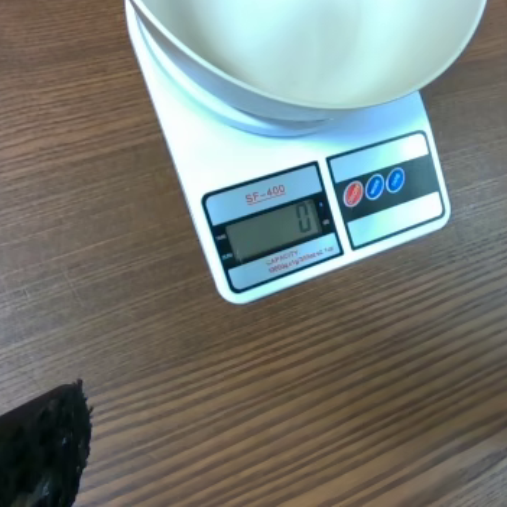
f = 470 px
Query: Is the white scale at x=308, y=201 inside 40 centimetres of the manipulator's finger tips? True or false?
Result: True.
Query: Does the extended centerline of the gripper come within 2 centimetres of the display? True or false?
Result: False.
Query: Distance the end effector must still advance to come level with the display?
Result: It's 16.4 centimetres.
